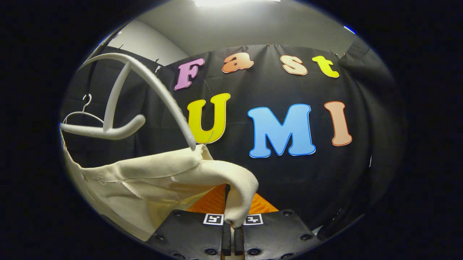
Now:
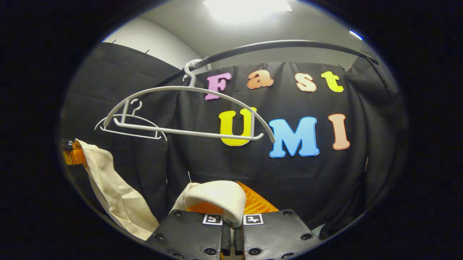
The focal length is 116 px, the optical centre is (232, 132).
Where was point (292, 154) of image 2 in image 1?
[280, 152]
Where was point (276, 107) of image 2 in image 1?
[257, 92]
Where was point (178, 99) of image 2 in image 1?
[147, 92]
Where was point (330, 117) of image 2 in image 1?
[326, 105]
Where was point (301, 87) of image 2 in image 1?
[289, 69]
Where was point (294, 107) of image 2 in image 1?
[280, 92]
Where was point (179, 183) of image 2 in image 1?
hidden
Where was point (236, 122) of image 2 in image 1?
[206, 113]
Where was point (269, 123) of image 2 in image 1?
[248, 113]
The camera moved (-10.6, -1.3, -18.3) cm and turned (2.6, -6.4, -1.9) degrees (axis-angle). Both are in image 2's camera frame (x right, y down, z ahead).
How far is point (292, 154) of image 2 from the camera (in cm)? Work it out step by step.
Same point in image 1: (280, 152)
Lens distortion: too large to triangulate
Estimated depth: about 68.0 cm
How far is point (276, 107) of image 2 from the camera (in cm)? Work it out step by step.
Same point in image 1: (257, 92)
Lens distortion: too large to triangulate
Estimated depth: about 79.6 cm
